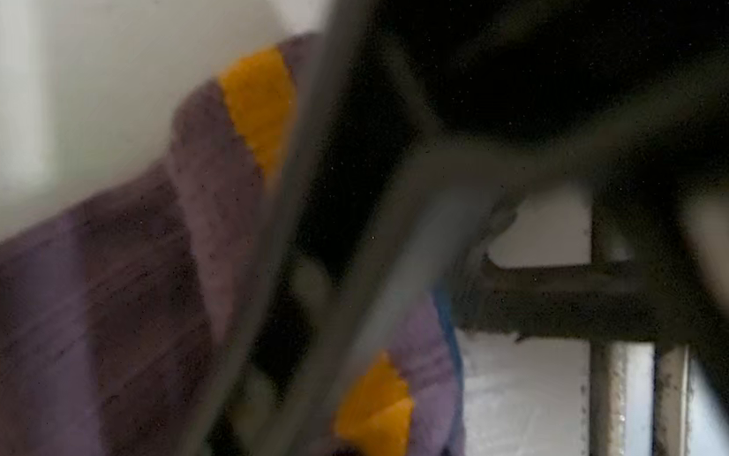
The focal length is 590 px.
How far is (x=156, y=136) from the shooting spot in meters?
0.102

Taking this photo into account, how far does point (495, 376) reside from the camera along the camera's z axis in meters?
0.129

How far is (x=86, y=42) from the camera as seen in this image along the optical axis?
0.313 feet

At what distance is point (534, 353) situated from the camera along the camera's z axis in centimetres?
13.0

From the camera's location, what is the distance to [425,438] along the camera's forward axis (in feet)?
0.291

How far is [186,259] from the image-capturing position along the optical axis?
0.095 metres

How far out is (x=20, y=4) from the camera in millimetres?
92

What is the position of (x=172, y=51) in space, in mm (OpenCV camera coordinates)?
(-32, -28, 98)

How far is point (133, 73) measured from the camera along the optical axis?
0.098m

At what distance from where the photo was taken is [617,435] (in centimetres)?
13.9
